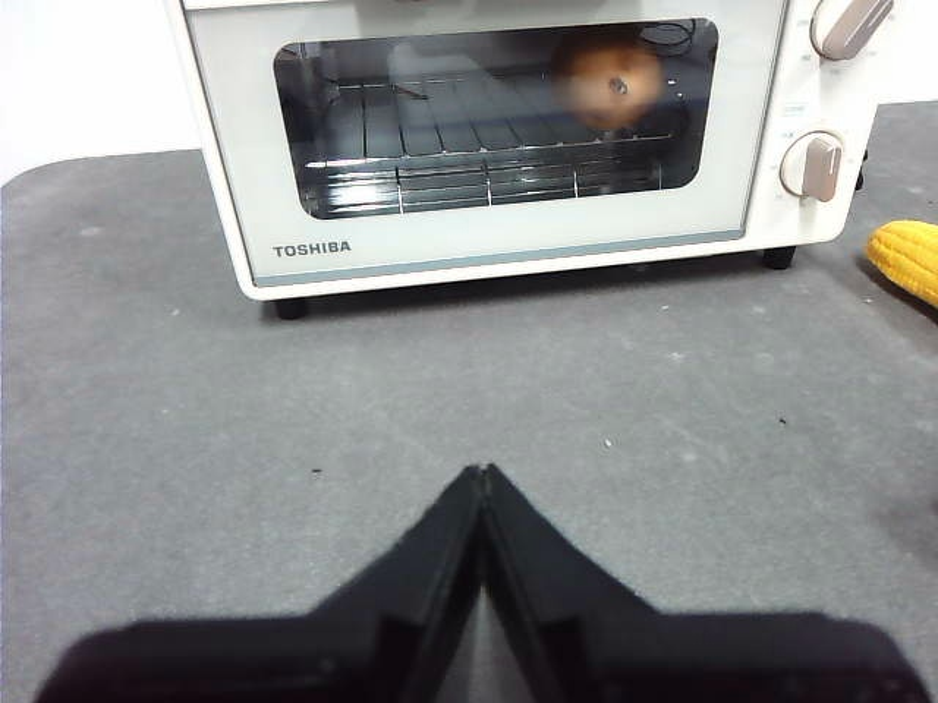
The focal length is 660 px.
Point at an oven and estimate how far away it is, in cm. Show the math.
Position in the image: (499, 257)
Edges: (205, 160), (865, 160)
Apparent size = 865 - 205 = 660 px
True size ~ 35.9 cm
Depth = focal length * true size / apparent size = 660 * 35.9 / 660 = 35.9 cm
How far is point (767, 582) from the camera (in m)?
0.24
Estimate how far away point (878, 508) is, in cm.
27.0
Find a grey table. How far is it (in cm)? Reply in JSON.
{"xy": [222, 425], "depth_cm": 32.5}
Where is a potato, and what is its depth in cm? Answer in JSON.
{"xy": [611, 81], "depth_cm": 34.6}
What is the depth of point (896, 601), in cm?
23.5
